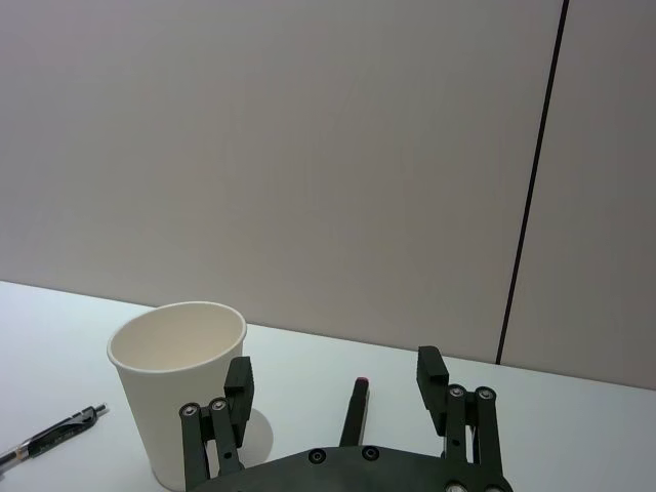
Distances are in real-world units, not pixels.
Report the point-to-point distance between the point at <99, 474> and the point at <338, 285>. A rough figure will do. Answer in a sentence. It's about 27 cm.
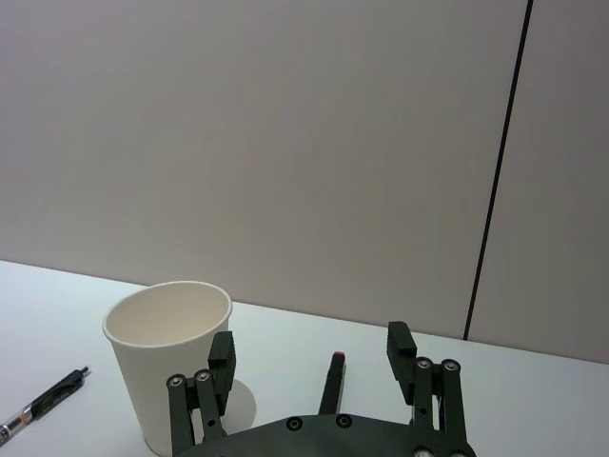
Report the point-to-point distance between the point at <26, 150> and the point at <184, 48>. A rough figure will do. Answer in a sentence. It's about 29 cm.
